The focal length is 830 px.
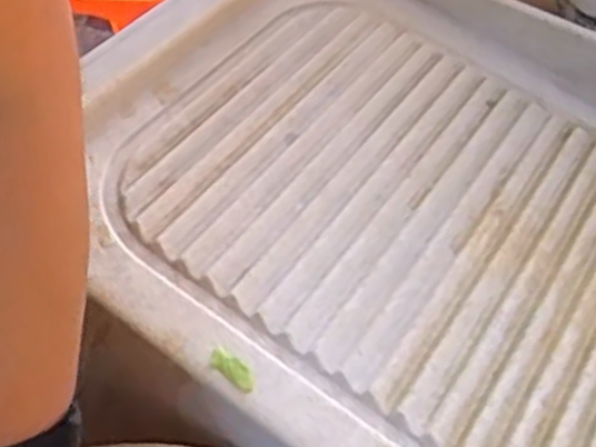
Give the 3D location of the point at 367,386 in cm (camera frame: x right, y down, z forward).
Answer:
(3.3, 7.7, 41.1)

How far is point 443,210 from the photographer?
48.0 centimetres

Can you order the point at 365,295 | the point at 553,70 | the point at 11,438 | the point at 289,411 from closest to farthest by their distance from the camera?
the point at 11,438 → the point at 289,411 → the point at 365,295 → the point at 553,70

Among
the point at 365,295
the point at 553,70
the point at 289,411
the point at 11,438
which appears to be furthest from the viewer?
the point at 553,70

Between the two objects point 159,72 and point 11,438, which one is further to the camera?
point 159,72

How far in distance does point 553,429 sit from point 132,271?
0.22 metres

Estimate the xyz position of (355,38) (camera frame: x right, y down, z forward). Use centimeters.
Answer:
(4.0, -12.8, 56.3)

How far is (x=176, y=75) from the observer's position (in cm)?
51.6

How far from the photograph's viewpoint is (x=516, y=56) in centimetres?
57.4

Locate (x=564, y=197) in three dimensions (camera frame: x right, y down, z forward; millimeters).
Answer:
(160, -17, 500)

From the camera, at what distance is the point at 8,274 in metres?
0.26

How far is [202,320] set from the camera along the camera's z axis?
418mm

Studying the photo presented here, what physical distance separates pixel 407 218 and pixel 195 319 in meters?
0.14

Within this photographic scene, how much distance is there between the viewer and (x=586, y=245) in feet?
1.58

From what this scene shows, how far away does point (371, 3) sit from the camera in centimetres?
59.0

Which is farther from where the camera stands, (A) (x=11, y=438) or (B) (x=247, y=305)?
(B) (x=247, y=305)

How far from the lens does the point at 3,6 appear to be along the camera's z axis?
0.23 meters

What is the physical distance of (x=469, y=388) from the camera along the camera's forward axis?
0.42m

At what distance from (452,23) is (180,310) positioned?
0.30 metres

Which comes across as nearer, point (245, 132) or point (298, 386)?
point (298, 386)

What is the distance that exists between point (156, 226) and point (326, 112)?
135mm

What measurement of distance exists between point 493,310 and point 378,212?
8.1cm

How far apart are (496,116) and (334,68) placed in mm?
109
